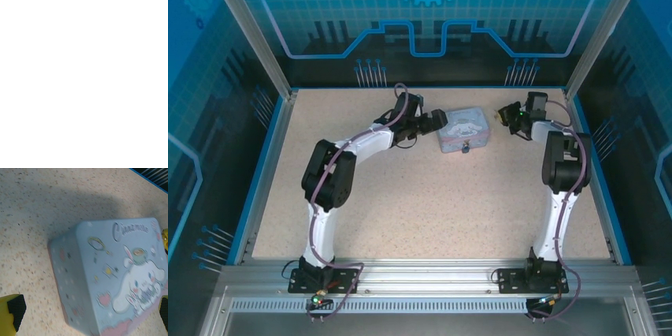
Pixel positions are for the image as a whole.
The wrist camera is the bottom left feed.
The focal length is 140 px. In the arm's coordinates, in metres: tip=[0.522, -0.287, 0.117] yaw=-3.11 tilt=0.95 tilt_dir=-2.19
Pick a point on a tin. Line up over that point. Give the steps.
Tin: pixel (117, 273)
Going straight down, the gripper lands at: (39, 293)
Gap right in the image ≈ 0.055 m
Gap up in the image ≈ 0.023 m
Image right, in the arm's axes = (cos(yaw), sin(yaw)) = (cos(-3.11), sin(-3.11)) = (-1.000, -0.032)
Image up, in the arm's axes = (-sin(yaw), cos(yaw)) = (0.032, -1.000)
Move = gap right × image right + gap up × image up = 0.055 × (-1.000, -0.032) + 0.023 × (0.032, -1.000) = (-0.054, -0.025) m
Target = tip + move = (0.522, -0.287) + (-0.054, -0.025) = (0.468, -0.312) m
Distance to move = √((-0.054)² + (-0.025)²) = 0.060 m
Lined up before the move (within 0.02 m)? 0.060 ≥ 0.02, so no
